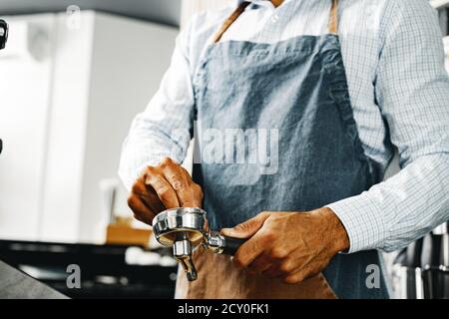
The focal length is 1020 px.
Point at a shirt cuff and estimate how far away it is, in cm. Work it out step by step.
Position in the image: (361, 222)
Edges: (346, 198), (376, 248)
Apparent size = √((376 - 346)² + (248 - 198)²) = 58 px
Physical size ≈ 8.5 cm
Depth = focal length · physical size / apparent size = 1020 · 8.5 / 58 = 149.5 cm
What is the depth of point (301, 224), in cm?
143.8
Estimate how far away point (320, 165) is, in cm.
160.4
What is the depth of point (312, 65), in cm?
165.5
